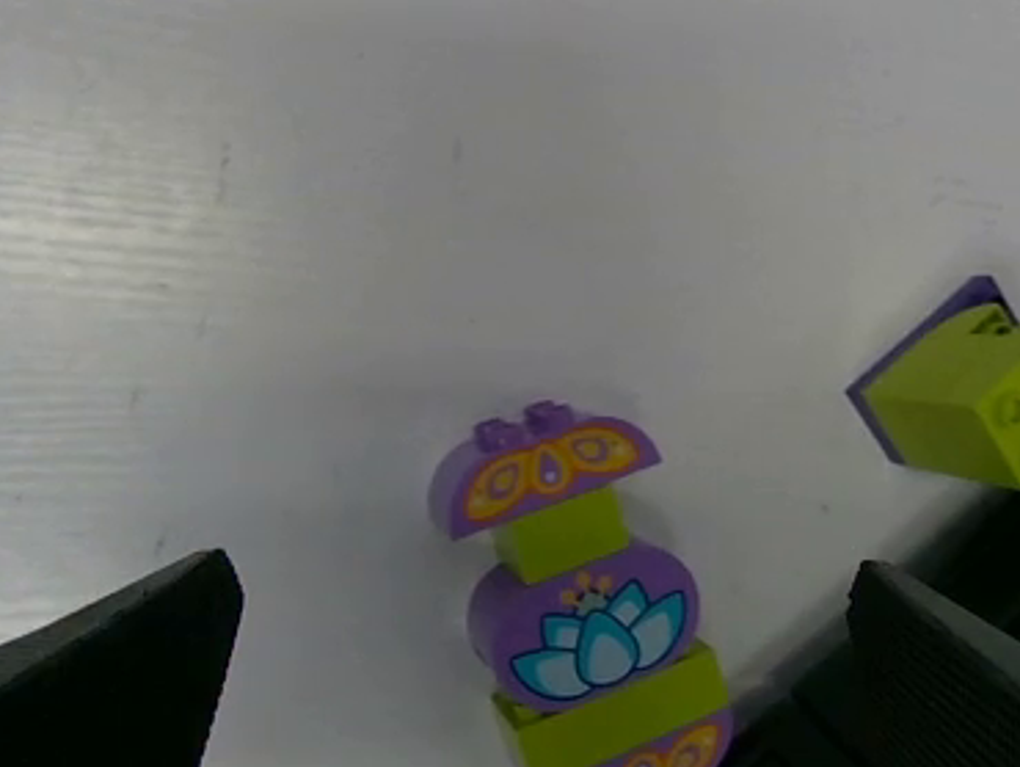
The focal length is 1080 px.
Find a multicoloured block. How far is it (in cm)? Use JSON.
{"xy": [605, 757], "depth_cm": 31.0}
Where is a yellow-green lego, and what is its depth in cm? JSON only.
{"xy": [991, 398], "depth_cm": 29.5}
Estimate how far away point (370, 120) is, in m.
0.303
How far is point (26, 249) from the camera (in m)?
0.280
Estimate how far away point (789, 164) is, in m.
0.342
